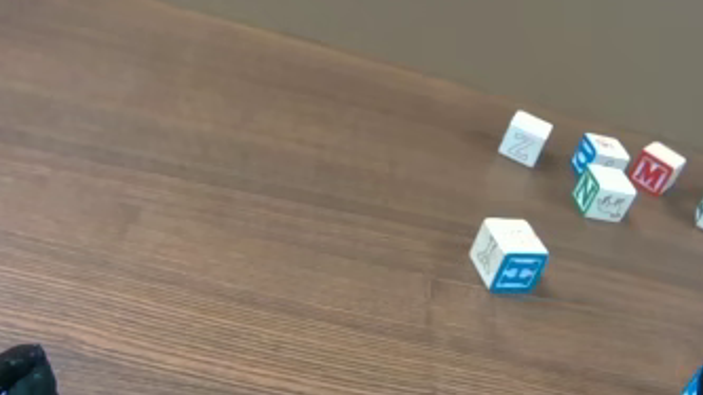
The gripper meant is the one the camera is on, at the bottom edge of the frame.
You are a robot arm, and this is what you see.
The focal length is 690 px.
From the wrist camera view, how far is the baseball cube at 507,254 from the fingertips?

0.299 m from the fingertips.

